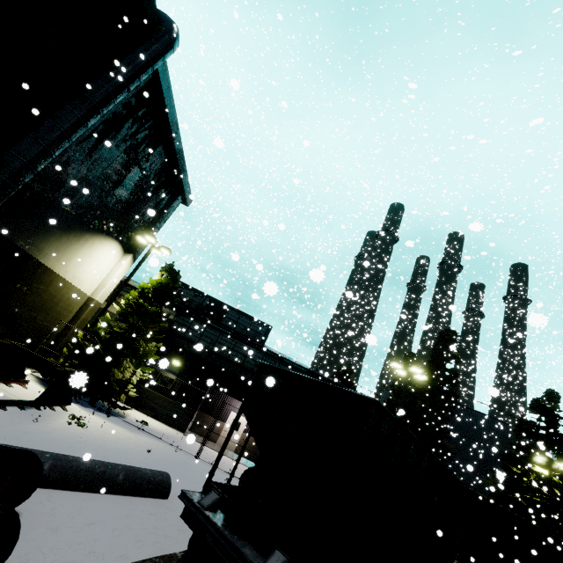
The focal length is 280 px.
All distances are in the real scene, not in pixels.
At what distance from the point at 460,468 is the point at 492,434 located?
501 cm

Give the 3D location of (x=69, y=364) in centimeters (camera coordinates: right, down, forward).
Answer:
(-1245, 487, 1650)

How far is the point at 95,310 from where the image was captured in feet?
62.1

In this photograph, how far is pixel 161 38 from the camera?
39.6ft

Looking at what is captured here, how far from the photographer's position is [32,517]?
5.44 m

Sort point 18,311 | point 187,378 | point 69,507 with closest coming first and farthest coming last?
point 69,507, point 18,311, point 187,378

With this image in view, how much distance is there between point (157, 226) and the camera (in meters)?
21.5

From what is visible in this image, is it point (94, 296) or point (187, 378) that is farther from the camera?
point (187, 378)

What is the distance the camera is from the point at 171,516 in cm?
800

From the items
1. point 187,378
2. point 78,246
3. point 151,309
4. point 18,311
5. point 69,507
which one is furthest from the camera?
point 187,378

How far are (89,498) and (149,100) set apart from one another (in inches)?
690

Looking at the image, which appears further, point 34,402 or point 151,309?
point 151,309

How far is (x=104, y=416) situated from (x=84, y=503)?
9.08m

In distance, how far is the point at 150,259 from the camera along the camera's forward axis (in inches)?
125

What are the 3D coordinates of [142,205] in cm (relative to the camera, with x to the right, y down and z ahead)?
(-957, -522, 1931)

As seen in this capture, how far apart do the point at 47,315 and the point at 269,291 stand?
18227 millimetres

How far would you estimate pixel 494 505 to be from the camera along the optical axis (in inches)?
552

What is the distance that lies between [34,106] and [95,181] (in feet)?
14.7

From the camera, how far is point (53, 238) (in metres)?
13.8

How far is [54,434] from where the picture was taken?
9539 mm

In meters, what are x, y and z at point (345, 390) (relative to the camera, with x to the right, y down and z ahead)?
(1.21, 2.05, 5.32)

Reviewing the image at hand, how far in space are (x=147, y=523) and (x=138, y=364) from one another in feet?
34.2

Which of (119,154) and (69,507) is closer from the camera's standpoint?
(69,507)
